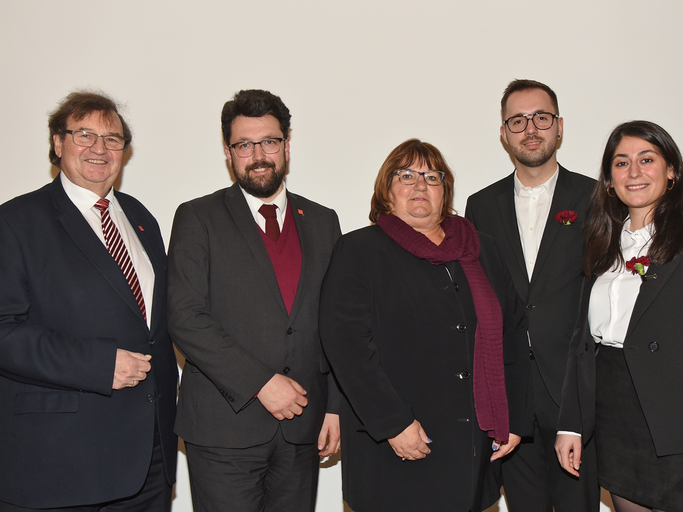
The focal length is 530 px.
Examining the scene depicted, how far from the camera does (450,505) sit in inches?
78.9

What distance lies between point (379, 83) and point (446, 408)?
2.07 metres

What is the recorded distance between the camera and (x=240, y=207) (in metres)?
2.41

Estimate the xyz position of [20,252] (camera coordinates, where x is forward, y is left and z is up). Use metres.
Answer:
(2.07, 1.24, 0.01)

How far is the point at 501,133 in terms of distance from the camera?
10.4 ft

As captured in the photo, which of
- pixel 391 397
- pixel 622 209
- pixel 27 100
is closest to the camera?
pixel 391 397

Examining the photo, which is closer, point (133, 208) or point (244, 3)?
point (133, 208)

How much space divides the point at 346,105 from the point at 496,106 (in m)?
0.93

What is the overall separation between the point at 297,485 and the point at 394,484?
0.53 meters

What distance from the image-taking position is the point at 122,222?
2.47 meters

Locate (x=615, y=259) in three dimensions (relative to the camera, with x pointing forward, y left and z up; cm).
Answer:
(223, -115, -2)

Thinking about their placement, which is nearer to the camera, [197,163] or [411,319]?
[411,319]

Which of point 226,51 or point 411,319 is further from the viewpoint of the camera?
point 226,51

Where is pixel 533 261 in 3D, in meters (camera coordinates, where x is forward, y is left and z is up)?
(2.69, -0.97, -0.03)

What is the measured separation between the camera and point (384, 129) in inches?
130

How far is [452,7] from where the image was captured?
3.29 meters

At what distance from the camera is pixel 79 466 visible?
2044mm

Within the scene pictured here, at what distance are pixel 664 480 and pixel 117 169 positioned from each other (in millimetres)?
2568

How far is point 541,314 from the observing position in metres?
2.53

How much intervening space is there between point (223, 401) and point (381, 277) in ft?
2.76

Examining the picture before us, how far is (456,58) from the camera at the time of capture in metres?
3.30

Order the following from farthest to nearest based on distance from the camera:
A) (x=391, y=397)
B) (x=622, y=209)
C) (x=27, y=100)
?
(x=27, y=100), (x=622, y=209), (x=391, y=397)

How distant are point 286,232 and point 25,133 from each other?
1.89 m
